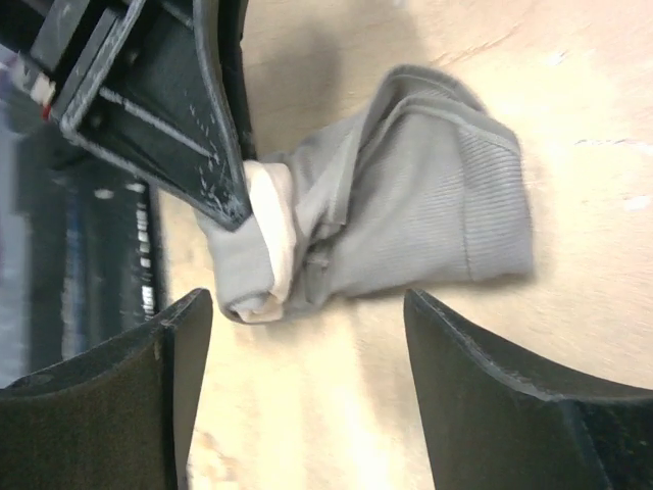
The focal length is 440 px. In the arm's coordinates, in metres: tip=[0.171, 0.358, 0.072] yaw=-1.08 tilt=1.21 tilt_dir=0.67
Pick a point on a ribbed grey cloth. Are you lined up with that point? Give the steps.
Ribbed grey cloth: pixel (413, 209)
Spot straight below the gripper: (370, 318)
Gap right in the picture ≈ 0.028 m
Gap up in the picture ≈ 0.042 m
Picture right, in the arm's axes = (cos(yaw), sin(yaw)) = (cos(-1.08), sin(-1.08)) = (0.471, -0.882)
Picture up, in the arm's axes = (-sin(yaw), cos(yaw)) = (0.882, 0.471)
Move = gap right · picture right + gap up · picture up = 0.028 · (0.471, -0.882) + 0.042 · (0.882, 0.471) = (0.050, -0.005) m
Goal = tip + move = (0.171, 0.358) + (0.050, -0.005) = (0.221, 0.353) m
Length of the move = √(0.050² + (-0.005)²) = 0.050 m
Lined up (within 0.02 m)? 0.050 ≥ 0.02, so no
